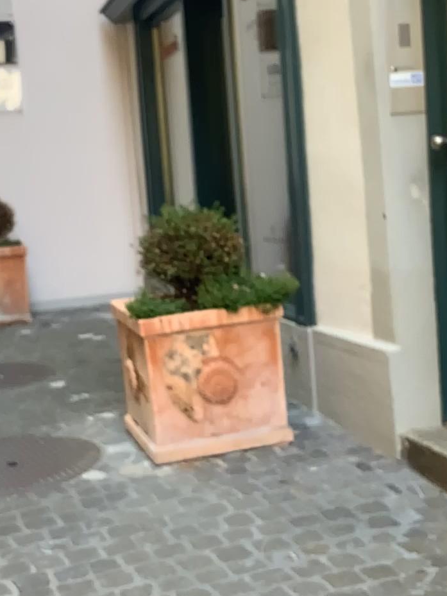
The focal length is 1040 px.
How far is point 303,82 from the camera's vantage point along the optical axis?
166 inches

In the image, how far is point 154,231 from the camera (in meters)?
4.05

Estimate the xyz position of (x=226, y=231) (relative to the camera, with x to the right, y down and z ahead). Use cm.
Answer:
(1, -26, 400)

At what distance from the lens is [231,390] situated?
12.9 ft

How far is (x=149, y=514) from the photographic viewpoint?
134 inches

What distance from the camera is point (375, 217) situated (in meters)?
3.66

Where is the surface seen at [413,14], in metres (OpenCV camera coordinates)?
(0.65, -0.97, 3.60)

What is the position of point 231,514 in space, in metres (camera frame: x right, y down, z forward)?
(0.03, 0.70, 3.35)

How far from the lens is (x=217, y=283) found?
3938 millimetres

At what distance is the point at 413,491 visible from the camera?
136 inches

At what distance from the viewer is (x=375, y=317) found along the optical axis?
3725 mm

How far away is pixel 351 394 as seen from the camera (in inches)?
161
